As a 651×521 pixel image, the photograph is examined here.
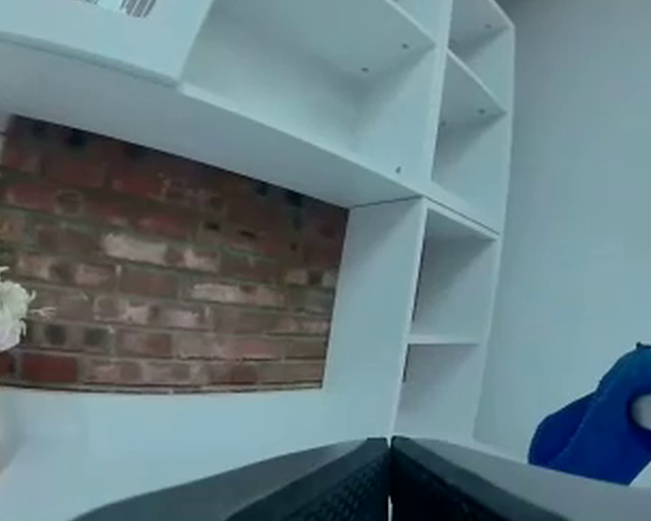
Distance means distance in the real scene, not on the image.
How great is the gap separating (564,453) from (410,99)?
2.195 ft

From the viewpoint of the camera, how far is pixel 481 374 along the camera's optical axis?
681 millimetres

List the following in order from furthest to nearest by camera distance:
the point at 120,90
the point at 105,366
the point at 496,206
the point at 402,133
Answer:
the point at 496,206, the point at 402,133, the point at 105,366, the point at 120,90

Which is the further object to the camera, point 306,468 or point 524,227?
point 524,227

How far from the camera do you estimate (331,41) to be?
626 mm

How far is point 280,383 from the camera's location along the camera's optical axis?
27.86 inches

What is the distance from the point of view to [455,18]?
2.508 ft

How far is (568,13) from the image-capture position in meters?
0.90

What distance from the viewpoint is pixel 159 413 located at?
502 millimetres

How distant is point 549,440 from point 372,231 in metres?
0.54

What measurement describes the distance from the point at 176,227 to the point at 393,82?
0.56 m

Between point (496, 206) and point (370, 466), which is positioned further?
point (496, 206)

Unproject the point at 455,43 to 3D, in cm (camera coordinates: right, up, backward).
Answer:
(38.2, 69.5, -86.1)

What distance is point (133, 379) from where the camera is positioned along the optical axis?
0.55 meters

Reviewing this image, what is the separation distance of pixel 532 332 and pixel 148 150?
3.691ft

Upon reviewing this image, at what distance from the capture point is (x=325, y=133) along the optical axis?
0.66 metres

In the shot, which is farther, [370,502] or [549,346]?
[549,346]

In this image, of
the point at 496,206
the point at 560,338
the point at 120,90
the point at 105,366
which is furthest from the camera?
the point at 560,338

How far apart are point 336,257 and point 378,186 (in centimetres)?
27.2

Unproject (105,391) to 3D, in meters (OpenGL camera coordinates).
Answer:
(-0.408, -0.229, -0.526)

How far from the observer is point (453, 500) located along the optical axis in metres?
0.07

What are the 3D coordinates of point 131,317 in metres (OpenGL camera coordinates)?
(-0.354, -0.097, -0.556)

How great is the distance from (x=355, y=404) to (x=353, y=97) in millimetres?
679
